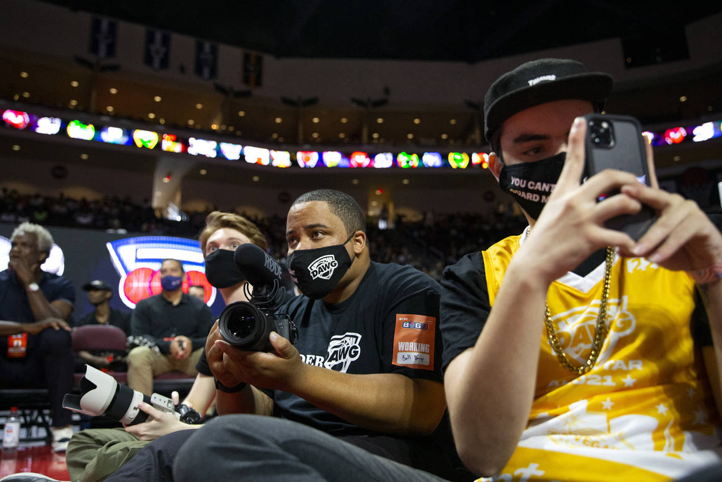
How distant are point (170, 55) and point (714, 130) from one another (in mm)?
20656

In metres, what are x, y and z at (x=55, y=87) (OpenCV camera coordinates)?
(-11.84, -5.93, 19.64)

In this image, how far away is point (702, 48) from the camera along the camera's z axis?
1925cm

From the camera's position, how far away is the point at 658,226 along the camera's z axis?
0.69 meters

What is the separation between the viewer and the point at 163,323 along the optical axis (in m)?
4.35

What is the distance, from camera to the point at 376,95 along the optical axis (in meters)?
22.6

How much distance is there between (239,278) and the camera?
239 centimetres

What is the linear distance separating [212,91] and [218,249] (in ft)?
66.6

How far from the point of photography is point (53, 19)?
18514 mm

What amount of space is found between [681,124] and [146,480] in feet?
73.8

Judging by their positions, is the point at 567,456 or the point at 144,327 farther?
the point at 144,327

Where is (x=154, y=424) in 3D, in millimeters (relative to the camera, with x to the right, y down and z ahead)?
(-667, 595, 1642)

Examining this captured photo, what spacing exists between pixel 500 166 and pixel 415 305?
52 cm

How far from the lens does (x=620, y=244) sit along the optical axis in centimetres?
68

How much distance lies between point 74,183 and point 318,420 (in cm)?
2187

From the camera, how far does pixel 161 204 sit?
21552 millimetres

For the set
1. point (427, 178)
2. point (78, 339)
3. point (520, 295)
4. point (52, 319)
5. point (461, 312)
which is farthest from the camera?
point (427, 178)

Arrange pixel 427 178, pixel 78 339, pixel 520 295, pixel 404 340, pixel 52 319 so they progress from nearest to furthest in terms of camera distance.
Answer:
pixel 520 295
pixel 404 340
pixel 52 319
pixel 78 339
pixel 427 178

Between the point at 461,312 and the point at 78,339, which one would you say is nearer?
the point at 461,312

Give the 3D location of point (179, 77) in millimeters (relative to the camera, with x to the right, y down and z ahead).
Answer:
(-7157, -6447, 19950)

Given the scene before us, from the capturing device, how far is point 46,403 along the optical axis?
12.9ft

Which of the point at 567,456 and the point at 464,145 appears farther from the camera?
the point at 464,145

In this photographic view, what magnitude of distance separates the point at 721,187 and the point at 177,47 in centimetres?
2187
